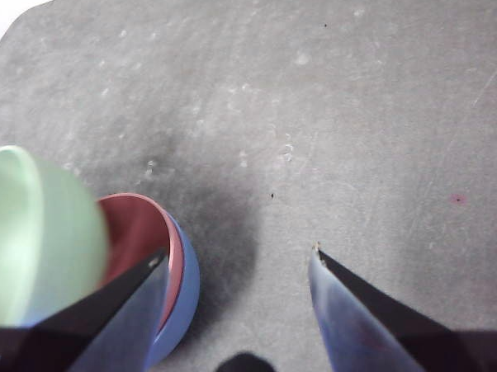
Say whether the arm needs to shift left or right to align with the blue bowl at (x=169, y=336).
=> left
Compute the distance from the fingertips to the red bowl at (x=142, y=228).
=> 24.3 centimetres
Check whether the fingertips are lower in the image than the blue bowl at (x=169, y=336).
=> no
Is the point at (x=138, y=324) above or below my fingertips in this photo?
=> below
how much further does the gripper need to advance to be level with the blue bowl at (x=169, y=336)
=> 11.0 centimetres
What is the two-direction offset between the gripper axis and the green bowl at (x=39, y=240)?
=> 12.3 centimetres left / 4.2 centimetres down
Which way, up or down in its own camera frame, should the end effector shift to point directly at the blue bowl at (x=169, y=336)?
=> down
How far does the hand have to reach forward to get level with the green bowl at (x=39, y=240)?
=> 9.8 centimetres
